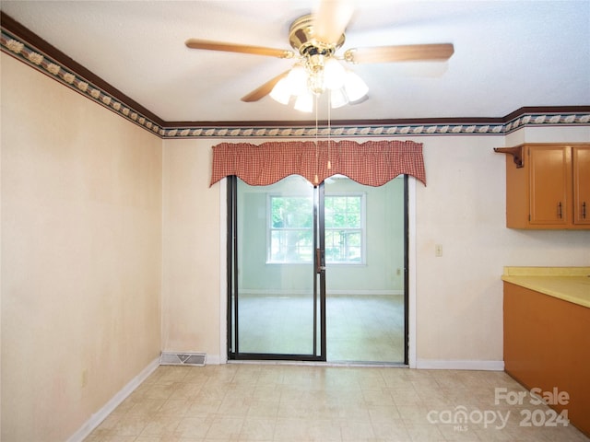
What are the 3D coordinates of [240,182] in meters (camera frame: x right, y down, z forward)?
(-0.57, -0.40, 3.19)

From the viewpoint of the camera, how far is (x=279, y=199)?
318 cm

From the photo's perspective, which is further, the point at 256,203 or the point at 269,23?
the point at 256,203

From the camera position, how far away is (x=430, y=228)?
9.96ft

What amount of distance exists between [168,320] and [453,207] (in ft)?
10.1

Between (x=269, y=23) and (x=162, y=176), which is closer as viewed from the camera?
(x=269, y=23)

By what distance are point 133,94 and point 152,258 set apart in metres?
1.47

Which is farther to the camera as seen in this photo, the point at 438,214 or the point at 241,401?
the point at 438,214

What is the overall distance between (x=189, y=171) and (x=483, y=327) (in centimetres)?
330

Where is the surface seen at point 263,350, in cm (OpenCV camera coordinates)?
(-33, 134, 320)

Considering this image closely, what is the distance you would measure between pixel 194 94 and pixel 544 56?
7.71 ft

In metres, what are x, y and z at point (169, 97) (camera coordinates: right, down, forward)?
(-1.02, -1.00, 2.49)

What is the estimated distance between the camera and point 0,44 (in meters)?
1.51

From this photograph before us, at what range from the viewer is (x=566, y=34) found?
1.61m

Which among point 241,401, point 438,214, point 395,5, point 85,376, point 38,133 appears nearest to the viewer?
point 395,5

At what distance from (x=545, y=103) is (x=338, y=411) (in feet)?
9.88

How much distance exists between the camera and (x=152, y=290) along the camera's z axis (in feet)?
9.79

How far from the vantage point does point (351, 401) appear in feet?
8.08

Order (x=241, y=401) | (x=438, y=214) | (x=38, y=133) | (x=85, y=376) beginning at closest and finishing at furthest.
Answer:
1. (x=38, y=133)
2. (x=85, y=376)
3. (x=241, y=401)
4. (x=438, y=214)

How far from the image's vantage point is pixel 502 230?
298cm

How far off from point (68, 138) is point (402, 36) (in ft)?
6.80

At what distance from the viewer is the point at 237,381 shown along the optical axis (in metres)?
2.77

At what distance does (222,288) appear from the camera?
3.14m
